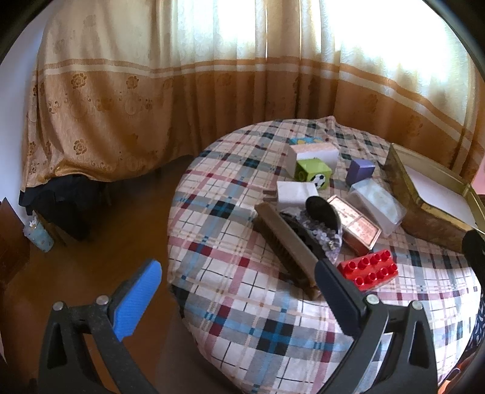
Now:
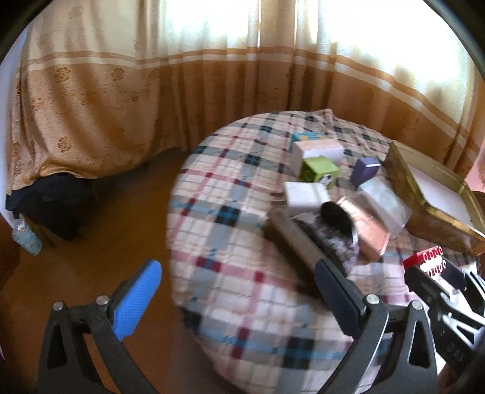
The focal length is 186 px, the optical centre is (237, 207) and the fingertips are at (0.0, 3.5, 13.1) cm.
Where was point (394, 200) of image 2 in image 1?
[389, 199]
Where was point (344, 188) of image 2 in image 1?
[338, 188]
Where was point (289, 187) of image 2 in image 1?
[279, 185]
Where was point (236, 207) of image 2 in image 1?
[230, 202]
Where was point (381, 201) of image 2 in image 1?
[374, 200]
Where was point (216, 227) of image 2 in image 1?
[210, 218]
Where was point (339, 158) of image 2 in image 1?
[333, 160]
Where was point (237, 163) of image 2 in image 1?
[236, 166]
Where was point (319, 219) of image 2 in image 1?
[304, 212]
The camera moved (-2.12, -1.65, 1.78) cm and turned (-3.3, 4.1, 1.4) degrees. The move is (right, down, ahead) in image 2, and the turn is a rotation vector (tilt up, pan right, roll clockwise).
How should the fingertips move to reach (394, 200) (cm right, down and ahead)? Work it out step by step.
Same point in image 1: (389, 199)
Lens distortion: too large to triangulate
Depth by eye ≈ 17.6 cm
Right of the camera ≈ 20.4 cm
Down from the camera ≈ -1.0 cm
Offset = (right, down, depth) − fingertips = (20.4, -1.0, 17.6) − (0.0, 3.5, 13.1) = (20.4, -4.5, 4.5) cm
If I closed now, would that point be between the fingertips? no
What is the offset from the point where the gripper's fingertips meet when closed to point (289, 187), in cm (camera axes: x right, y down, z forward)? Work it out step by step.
Same point in image 1: (279, 185)
Lens distortion: small
Without the rotation = (279, 185) rotated by (3.3, -4.1, -1.4) degrees = (265, 174)
Disparity in x = 265 − 289 = -24 px
Pixels from centre = 265 − 237 = 28 px
Depth = (focal length × move right − pixels from centre × move ahead) ÷ disparity = (186 × (-2.12) − 28 × 1.78) ÷ (-24) = (-394.32 − 49.84) ÷ (-24) = -444.16 ÷ (-24) = 18.5 cm
Right of the camera ≈ 5.3 cm
Down from the camera ≈ -2.1 cm
Offset = (right, down, depth) − fingertips = (5.3, -2.1, 18.5) − (0.0, 3.5, 13.1) = (5.3, -5.6, 5.4) cm
If I closed now, would that point be between the fingertips? no
